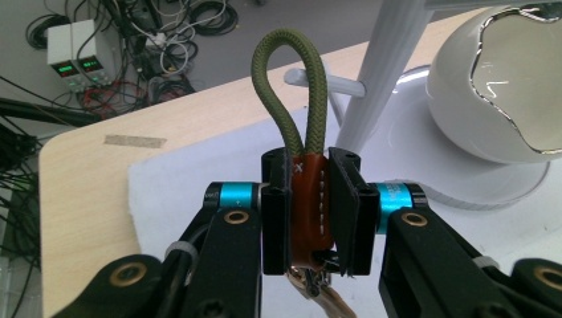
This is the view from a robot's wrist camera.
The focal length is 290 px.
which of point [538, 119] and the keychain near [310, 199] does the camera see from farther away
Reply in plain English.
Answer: Of point [538, 119] and the keychain near [310, 199], the more remote from the camera is point [538, 119].
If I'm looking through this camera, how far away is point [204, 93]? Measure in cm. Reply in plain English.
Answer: Seen from the camera, point [204, 93] lies at a depth of 34.8 centimeters.
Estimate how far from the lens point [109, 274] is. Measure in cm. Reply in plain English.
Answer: Point [109, 274] lies at roughly 5.5 centimeters from the camera.
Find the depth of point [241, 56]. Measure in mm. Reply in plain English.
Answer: Point [241, 56] appears at a camera distance of 1230 millimeters.
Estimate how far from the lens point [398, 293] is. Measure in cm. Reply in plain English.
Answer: The camera is separated from point [398, 293] by 6.9 centimeters.
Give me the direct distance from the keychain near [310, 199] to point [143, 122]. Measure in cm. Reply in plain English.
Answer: Between the keychain near [310, 199] and point [143, 122], the distance is 29.5 centimeters.
